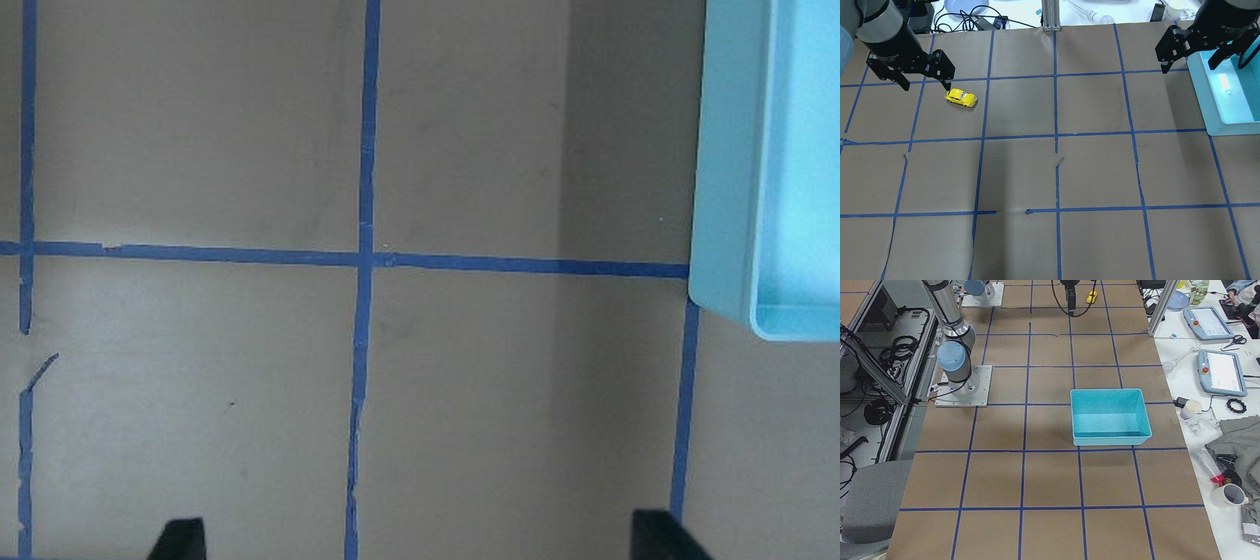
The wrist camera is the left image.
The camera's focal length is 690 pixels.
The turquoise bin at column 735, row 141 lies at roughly 17 in from the camera.
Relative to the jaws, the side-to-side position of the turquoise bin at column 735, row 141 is 9 in right.
